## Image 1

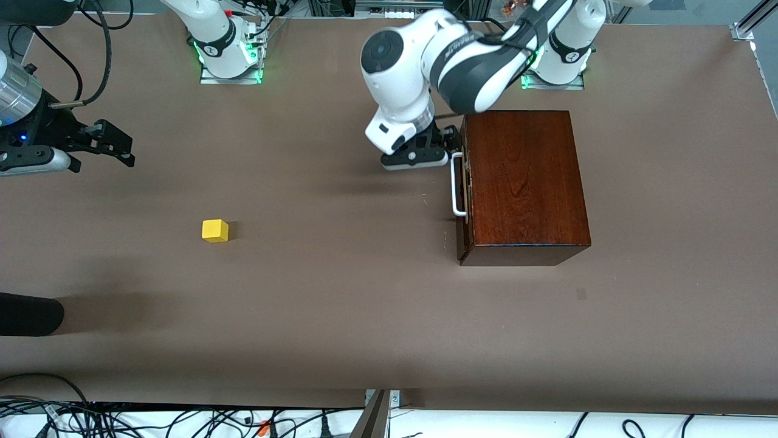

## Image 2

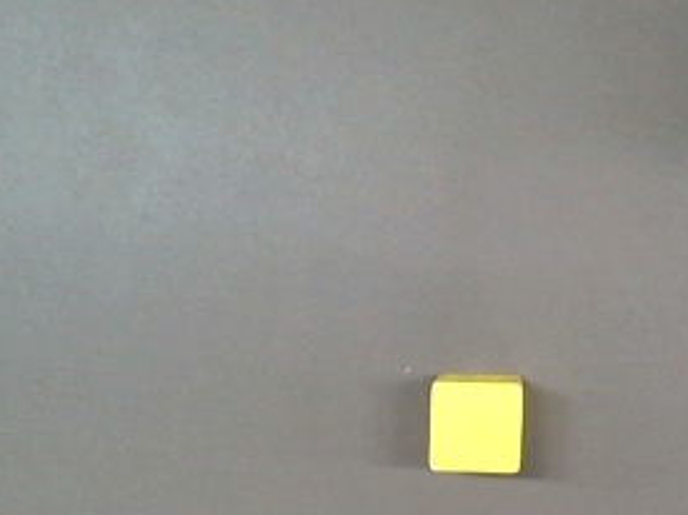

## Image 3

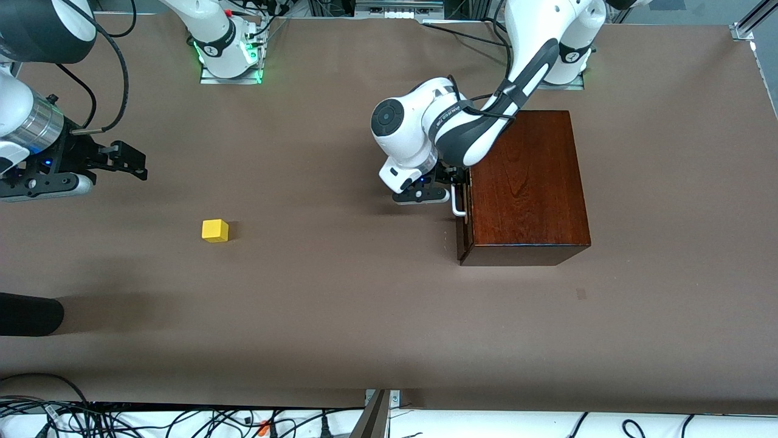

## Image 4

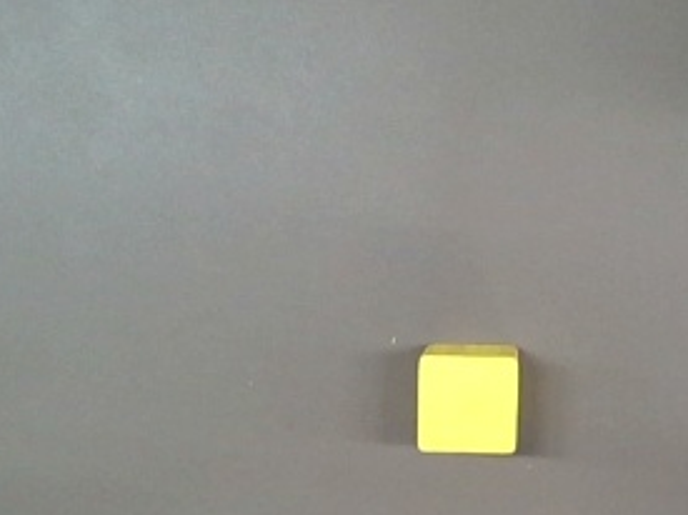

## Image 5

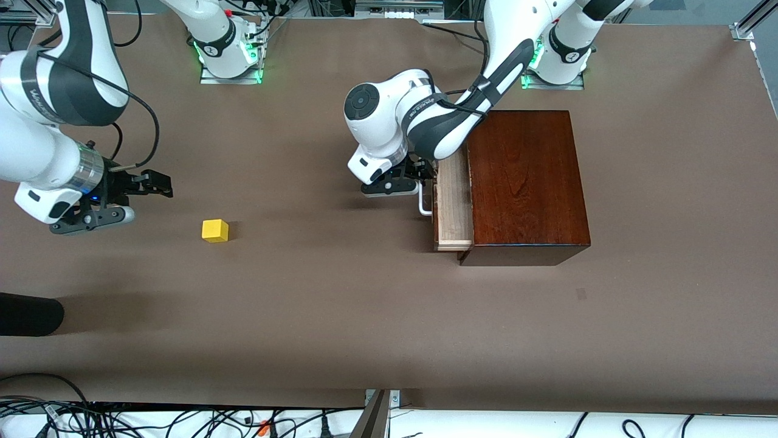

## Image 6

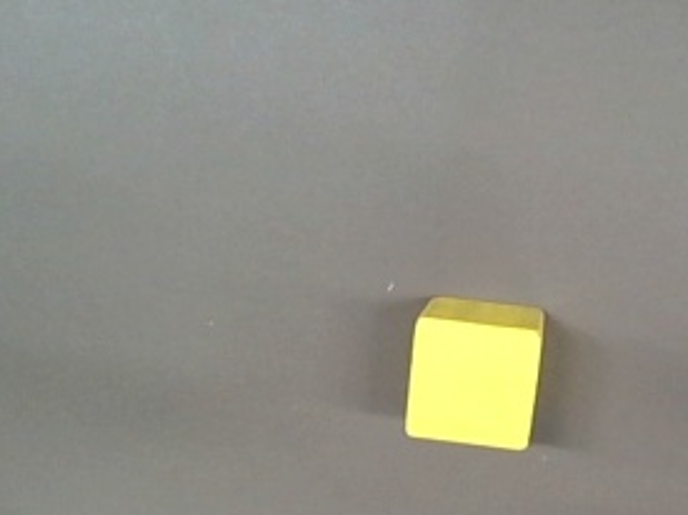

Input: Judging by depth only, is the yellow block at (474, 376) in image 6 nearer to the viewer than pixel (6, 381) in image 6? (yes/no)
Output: Yes.
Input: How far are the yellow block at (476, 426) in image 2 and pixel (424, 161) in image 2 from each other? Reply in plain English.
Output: It's about 160 mm.
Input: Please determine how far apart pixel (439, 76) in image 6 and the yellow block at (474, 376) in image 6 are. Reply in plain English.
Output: Close to 126 mm.
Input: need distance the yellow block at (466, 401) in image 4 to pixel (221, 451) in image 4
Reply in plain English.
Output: roughly 153 mm
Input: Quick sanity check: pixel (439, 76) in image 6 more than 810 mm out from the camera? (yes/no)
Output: No.
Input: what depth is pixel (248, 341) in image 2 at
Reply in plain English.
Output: 590 mm from the camera.
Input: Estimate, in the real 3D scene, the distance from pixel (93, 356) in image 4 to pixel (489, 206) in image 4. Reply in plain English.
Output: My estimate is 234 mm.
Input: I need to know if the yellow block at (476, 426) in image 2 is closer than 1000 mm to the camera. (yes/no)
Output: Yes.
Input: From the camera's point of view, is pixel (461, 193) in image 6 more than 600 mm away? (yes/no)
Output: No.
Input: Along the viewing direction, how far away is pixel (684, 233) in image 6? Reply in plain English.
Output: About 396 mm.
